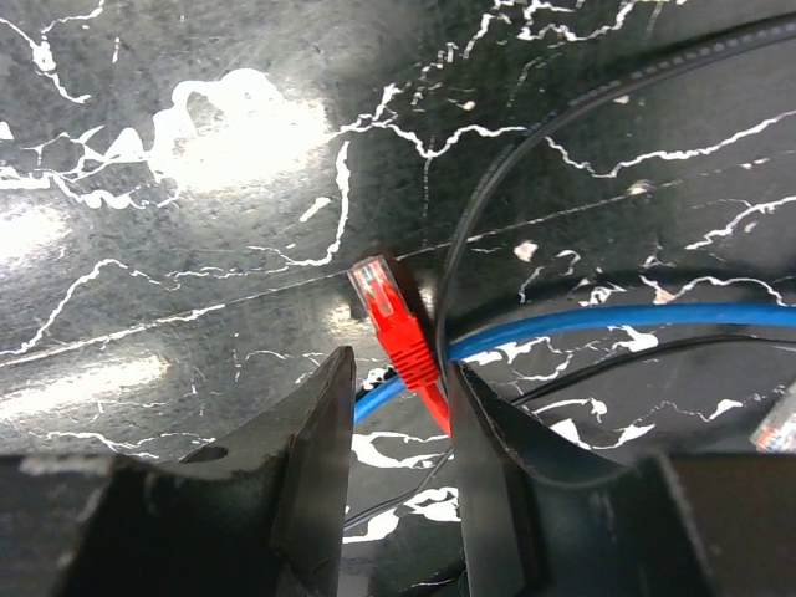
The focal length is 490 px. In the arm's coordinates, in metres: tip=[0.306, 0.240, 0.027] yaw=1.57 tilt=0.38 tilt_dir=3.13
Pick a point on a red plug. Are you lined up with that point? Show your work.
Red plug: pixel (399, 332)
Spot straight below the gripper: (397, 361)
Gap right in the picture ≈ 0.001 m
Gap up in the picture ≈ 0.009 m
Picture right, in the arm's axes = (cos(yaw), sin(yaw)) = (cos(1.57), sin(1.57)) = (0.001, 1.000)
Picture up, in the arm's axes = (-sin(yaw), cos(yaw)) = (-1.000, 0.001)
Move = gap right × picture right + gap up × picture up = 0.001 × (0.001, 1.000) + 0.009 × (-1.000, 0.001) = (-0.009, 0.001) m
Goal = tip + move = (0.306, 0.240) + (-0.009, 0.001) = (0.297, 0.241) m
Distance to move = √((-0.009)² + 0.001²) = 0.009 m
Lined up (within 0.02 m)? 0.009 < 0.02, so yes
